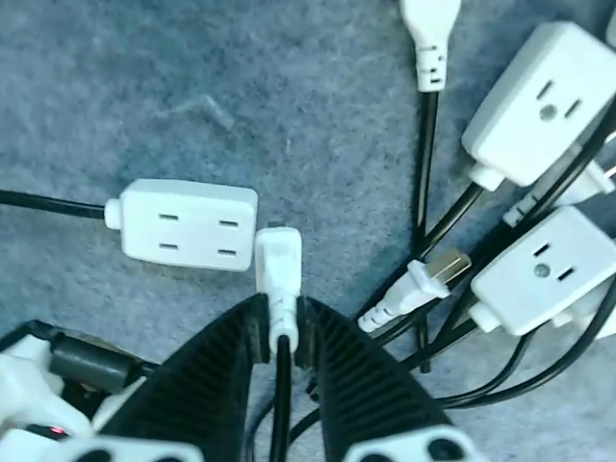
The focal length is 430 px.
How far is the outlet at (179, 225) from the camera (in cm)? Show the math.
Actual size ≈ 3.2 cm
Endpoints: (175, 264), (184, 181)
Apparent size = √((184 − 175)² + (264 − 181)²) = 83 px
Depth = focal length × actual size ÷ apparent size = 430 × 3.2 ÷ 83 = 16.6 cm
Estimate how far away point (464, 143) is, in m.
0.161
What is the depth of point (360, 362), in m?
0.100
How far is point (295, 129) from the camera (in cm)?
16.3
